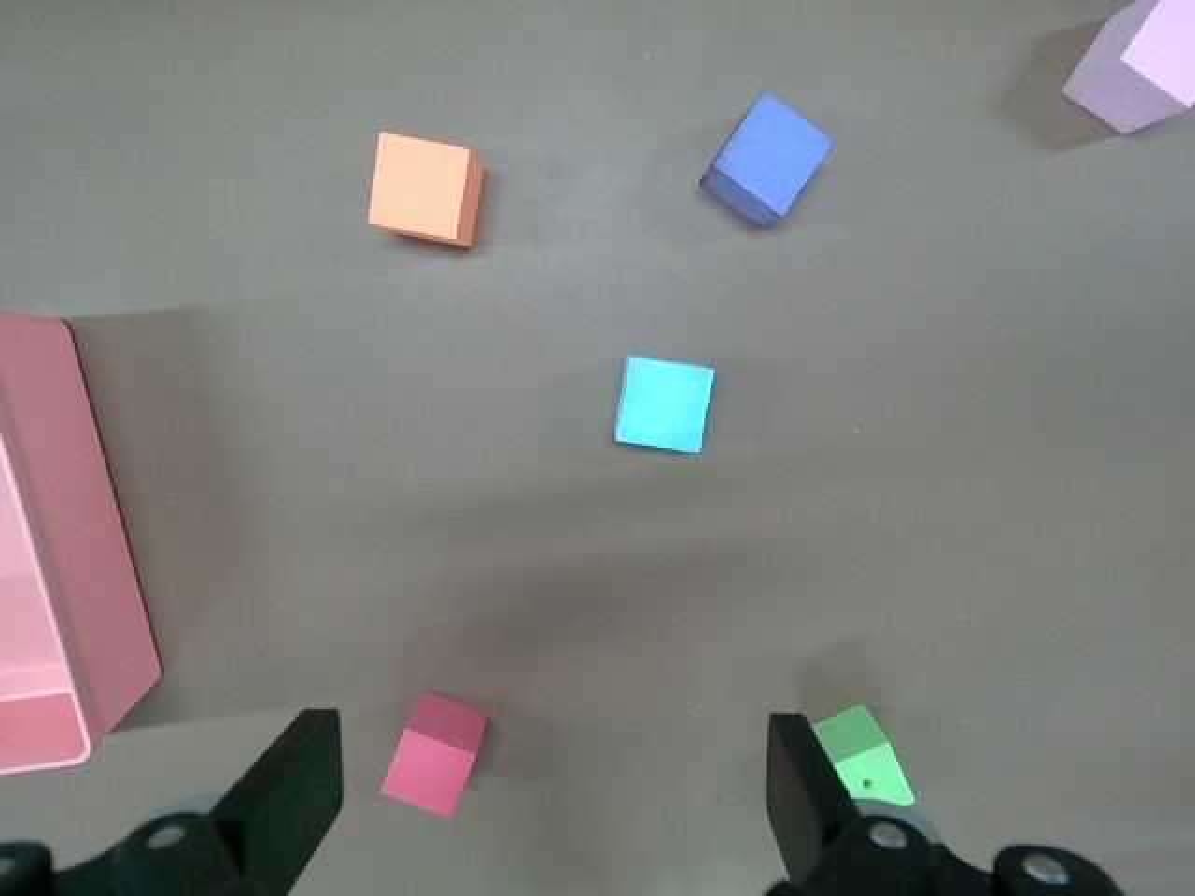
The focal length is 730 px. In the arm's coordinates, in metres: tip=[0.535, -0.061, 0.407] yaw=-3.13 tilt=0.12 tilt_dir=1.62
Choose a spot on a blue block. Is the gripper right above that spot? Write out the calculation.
Blue block: at (773, 150)
Going straight down, the gripper lands at: (588, 427)
Offset right in the picture ≈ 0.128 m
Offset up in the picture ≈ 0.194 m
Picture right, in the arm's axes = (cos(yaw), sin(yaw)) = (cos(-3.13), sin(-3.13)) = (-1.000, -0.012)
Picture up, in the arm's axes = (-sin(yaw), cos(yaw)) = (0.012, -1.000)
Move = offset right × picture right + offset up × picture up = 0.128 × (-1.000, -0.012) + 0.194 × (0.012, -1.000) = (-0.126, -0.196) m
Target = tip + move = (0.535, -0.061) + (-0.126, -0.196) = (0.409, -0.257) m
Distance to move = √((-0.126)² + (-0.196)²) = 0.233 m
Lined up (within 0.02 m)? 0.233 ≥ 0.02, so no
